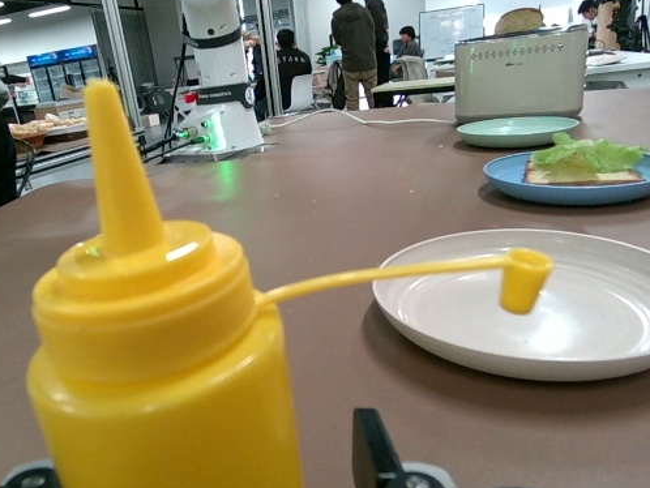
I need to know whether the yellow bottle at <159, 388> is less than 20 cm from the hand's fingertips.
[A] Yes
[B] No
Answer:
A
